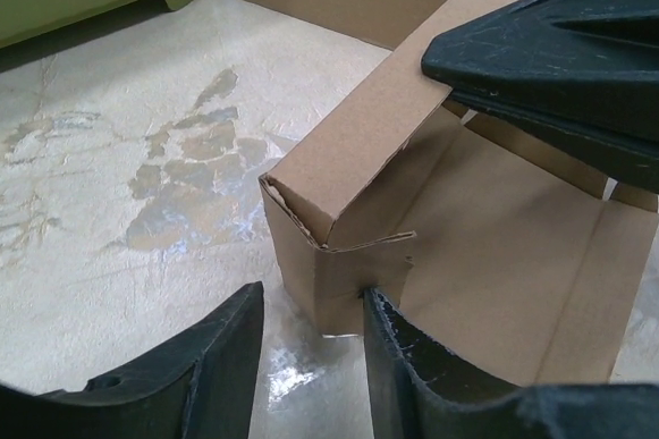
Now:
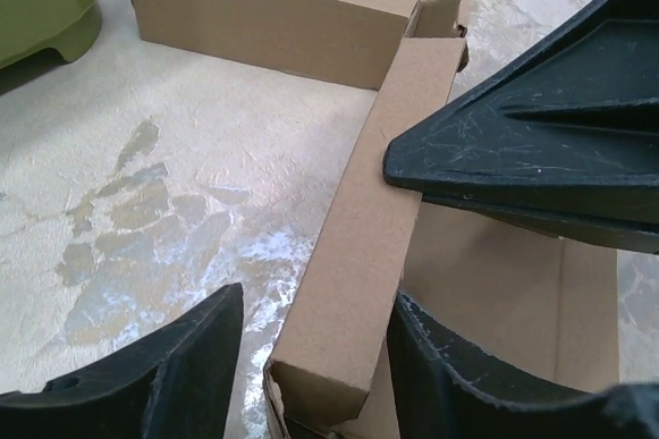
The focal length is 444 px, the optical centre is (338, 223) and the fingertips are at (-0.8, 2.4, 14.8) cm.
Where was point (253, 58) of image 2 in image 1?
[336, 24]
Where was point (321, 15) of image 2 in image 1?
out of view
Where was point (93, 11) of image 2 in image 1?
out of view
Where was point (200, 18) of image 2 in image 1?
out of view
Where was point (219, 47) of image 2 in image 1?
[306, 10]
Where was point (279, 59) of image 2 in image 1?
[360, 27]
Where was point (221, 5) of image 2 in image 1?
out of view
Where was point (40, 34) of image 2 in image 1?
out of view
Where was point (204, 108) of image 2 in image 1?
[282, 64]
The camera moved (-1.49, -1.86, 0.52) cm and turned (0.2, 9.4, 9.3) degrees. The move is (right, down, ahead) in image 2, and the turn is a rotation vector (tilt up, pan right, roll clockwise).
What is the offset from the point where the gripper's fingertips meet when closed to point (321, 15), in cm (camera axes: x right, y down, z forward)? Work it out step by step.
Same point in image 1: out of view, so can't triangulate
Depth by eye ≈ 23.1 cm
Right of the camera = (x - centre x) · depth / focal length = (321 - 338) · 23.1 / 444 = -0.9 cm
Down from the camera = (y - centre y) · depth / focal length = (15 - 223) · 23.1 / 444 = -10.8 cm
Offset = (right, down, depth) - fingertips = (-0.9, -10.8, 23.1) - (-0.8, 2.4, 14.8) = (-0.1, -13.2, 8.3) cm
Would closing now pinch that exact spot? no
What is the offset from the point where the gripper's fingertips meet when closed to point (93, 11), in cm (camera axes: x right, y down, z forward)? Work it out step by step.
Same point in image 1: out of view, so can't triangulate
Depth by eye ≈ 23.8 cm
Right of the camera ≈ -13.3 cm
Down from the camera ≈ -11.5 cm
Offset = (right, down, depth) - fingertips = (-13.3, -11.5, 23.8) - (-0.8, 2.4, 14.8) = (-12.5, -13.9, 9.0) cm
Would closing now pinch that exact spot? no
